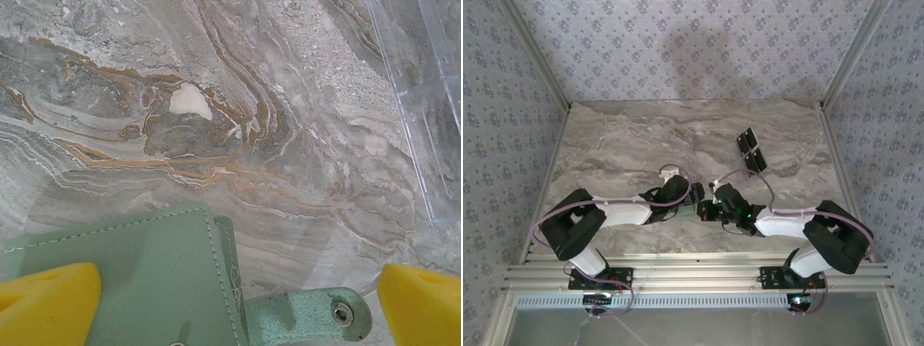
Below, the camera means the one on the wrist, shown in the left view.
Which of these is closer to the viewer: the table at (288, 144) or the point at (406, 271)? Tell me briefly. The point at (406, 271) is nearer the lens.
Which of these is closer to the viewer: the point at (140, 281) or the point at (170, 65)? Tell me briefly. The point at (140, 281) is nearer the lens.
Which of these is closer to the viewer: the point at (281, 226) or the point at (199, 297)? Tell me briefly. The point at (199, 297) is nearer the lens.
Looking at this photo, what's the depth of the point at (244, 94) (mm)? Tell me briefly. Looks like 154 mm.
